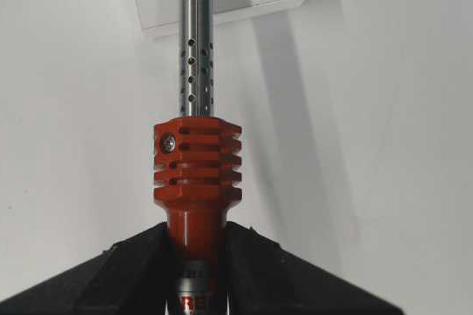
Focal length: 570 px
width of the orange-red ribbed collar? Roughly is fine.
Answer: 1 inch
